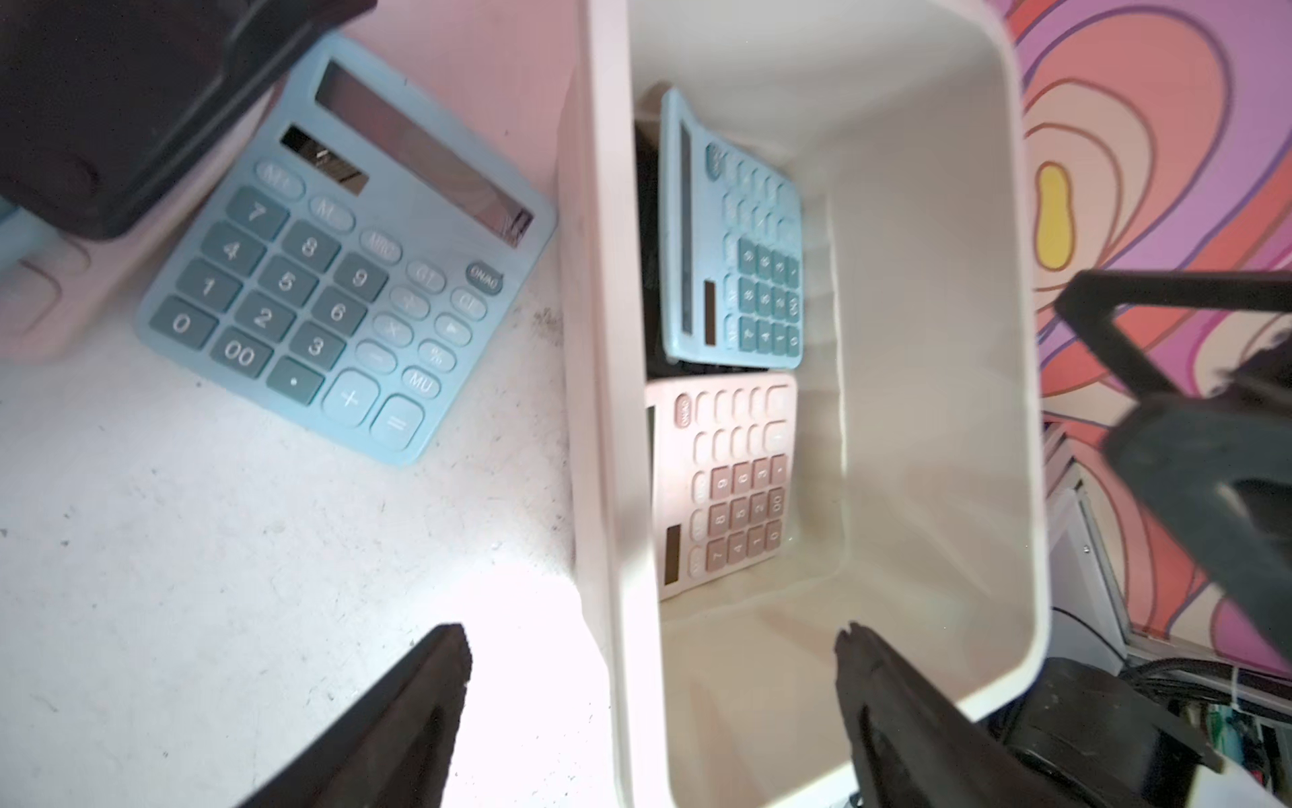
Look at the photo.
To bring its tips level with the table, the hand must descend 17.1 centimetres.
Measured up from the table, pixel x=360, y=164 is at 2.8 centimetres.
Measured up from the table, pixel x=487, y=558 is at 0.0 centimetres.
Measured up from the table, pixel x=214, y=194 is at 2.1 centimetres.
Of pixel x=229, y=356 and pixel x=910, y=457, pixel x=229, y=356 is lower.
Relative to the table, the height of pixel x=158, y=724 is 0.0 centimetres.
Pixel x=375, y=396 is 1.8 centimetres above the table.
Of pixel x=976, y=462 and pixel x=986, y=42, pixel x=976, y=462 is lower.
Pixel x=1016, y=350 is 13.1 centimetres above the table.
